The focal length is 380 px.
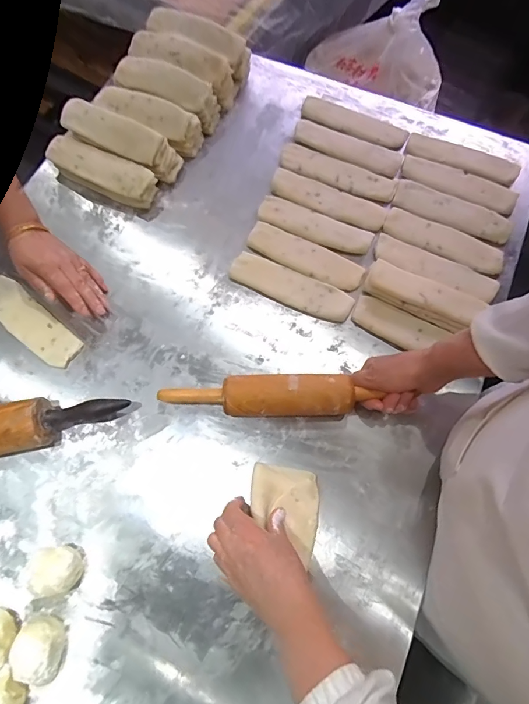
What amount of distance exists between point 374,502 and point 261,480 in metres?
0.152

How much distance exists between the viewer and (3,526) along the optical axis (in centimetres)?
48.9

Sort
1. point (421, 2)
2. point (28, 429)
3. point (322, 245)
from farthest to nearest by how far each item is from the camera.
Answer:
point (421, 2) > point (322, 245) > point (28, 429)

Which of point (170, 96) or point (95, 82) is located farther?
point (95, 82)

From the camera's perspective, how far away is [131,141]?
62.0 centimetres

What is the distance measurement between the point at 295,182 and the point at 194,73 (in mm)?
275

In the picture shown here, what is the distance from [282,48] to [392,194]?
0.512 metres

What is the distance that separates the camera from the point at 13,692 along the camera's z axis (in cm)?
41.4

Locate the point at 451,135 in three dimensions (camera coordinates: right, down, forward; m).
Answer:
(0.339, -0.393, 0.692)

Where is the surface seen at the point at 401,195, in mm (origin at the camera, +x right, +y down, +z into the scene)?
(231, -263, 644)

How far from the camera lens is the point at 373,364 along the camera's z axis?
503 mm

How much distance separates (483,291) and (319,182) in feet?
1.048

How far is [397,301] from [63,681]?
63.9 cm

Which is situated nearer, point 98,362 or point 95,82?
point 98,362

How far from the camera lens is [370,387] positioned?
49.6cm

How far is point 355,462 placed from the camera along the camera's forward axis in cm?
51.3

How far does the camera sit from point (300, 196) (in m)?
0.642

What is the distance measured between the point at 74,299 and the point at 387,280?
0.446m

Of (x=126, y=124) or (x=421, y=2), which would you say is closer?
(x=126, y=124)

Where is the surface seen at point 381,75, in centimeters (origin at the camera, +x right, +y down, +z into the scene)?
(25.4, -59.9, 82.6)

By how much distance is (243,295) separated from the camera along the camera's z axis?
0.593m

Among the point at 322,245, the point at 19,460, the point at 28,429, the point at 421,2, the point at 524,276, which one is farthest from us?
the point at 524,276

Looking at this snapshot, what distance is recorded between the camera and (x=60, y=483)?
0.505 metres
